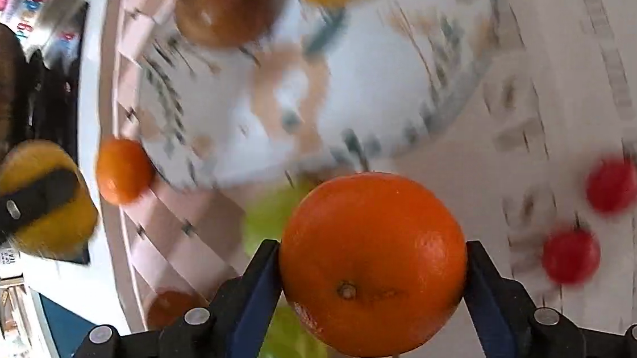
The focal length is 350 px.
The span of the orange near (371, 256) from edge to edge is 6 cm.
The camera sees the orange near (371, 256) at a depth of 9 cm.
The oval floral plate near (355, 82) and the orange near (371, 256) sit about 13 cm from each other.
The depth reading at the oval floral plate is 20 cm.
